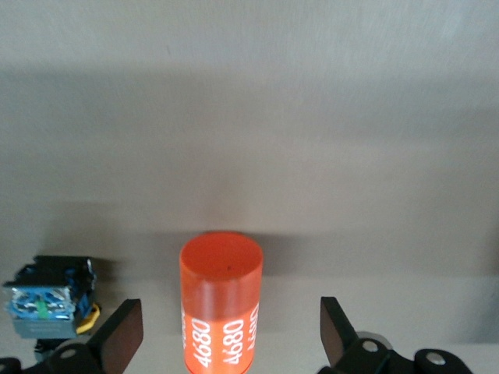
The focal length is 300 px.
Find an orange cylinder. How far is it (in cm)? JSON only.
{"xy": [221, 262], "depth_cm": 15.9}
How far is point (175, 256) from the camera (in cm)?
19.4
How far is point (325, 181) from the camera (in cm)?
17.7
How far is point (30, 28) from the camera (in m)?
0.14
